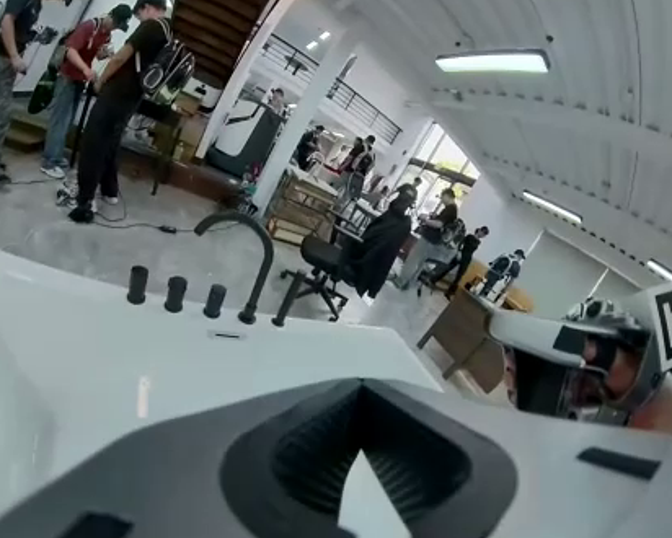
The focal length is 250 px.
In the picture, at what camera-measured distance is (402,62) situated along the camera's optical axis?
234.6 cm

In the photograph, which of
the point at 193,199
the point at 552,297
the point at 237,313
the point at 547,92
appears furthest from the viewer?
the point at 552,297

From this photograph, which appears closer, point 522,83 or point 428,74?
point 522,83

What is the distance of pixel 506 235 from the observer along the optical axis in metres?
4.51

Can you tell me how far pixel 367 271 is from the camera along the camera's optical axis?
1.60 m

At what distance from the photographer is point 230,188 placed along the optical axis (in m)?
2.53

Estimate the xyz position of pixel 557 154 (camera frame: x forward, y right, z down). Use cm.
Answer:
(210.6, 261.2, -136.0)

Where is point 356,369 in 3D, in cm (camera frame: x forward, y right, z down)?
(72.2, 5.9, 30.6)

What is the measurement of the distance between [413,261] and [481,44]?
7.967 feet

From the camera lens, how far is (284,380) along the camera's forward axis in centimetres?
60.1

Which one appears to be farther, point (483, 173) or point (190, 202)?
point (483, 173)

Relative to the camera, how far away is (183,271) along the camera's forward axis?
1387mm

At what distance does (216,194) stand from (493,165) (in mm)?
4202

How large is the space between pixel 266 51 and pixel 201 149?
5.45 m

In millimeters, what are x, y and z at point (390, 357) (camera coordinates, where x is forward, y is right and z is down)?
(833, 189, 316)

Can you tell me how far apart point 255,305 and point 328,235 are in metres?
2.37

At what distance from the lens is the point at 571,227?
3.42 metres

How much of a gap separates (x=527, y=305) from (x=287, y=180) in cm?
459.1

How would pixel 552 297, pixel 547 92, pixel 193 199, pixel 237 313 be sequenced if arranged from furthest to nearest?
pixel 552 297
pixel 193 199
pixel 547 92
pixel 237 313

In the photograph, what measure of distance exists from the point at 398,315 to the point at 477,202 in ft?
13.71

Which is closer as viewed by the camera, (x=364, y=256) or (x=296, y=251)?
(x=364, y=256)

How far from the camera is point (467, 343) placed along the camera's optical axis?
1.68m

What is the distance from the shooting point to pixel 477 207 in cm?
504.0
